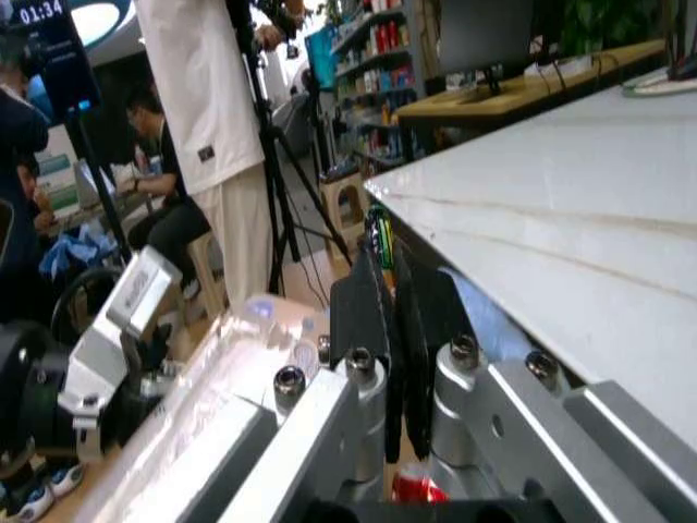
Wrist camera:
From the lens, the spot at (427, 244) is about 17.3 in away.
From the spot at (205, 158) to the spot at (163, 60) it is 9.9 in.
The distance from the spot at (573, 36) to the spot at (427, 244) is 94.5 in.
How much farther the spot at (205, 158) is than the spot at (473, 280) from the camera: 32.9 in.
The estimated depth of the spot at (573, 36) from the camera is 85.3 in.
